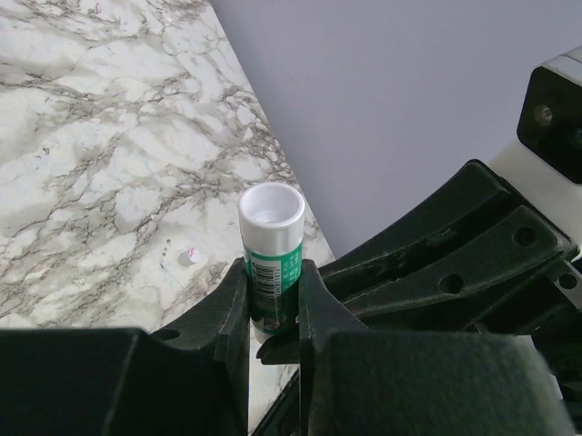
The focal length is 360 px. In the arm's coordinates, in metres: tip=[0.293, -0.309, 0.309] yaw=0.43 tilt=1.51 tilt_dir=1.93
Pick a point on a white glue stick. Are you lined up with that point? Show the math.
White glue stick: at (271, 208)
Going straight down, the gripper lands at: (22, 367)
Offset right in the image ≈ -0.037 m (as if seen from straight overhead; perspective puts the point's pixel right of the landing spot)
Offset up in the image ≈ -0.005 m (as if seen from straight overhead; perspective puts the point's pixel above the landing spot)
Image right, in the arm's axes = (cos(yaw), sin(yaw)) = (cos(0.43), sin(0.43)) = (0.909, 0.417)
Image up, in the arm's axes = (-sin(yaw), cos(yaw)) = (-0.417, 0.909)
Move = offset right × image right + offset up × image up = -0.037 × (0.909, 0.417) + (-0.005) × (-0.417, 0.909) = (-0.032, -0.020) m
Goal = tip + move = (0.293, -0.309) + (-0.032, -0.020) = (0.261, -0.329) m
Distance to move = √((-0.032)² + (-0.020)²) = 0.038 m
Lined up (within 0.02 m)? 0.038 ≥ 0.02, so no
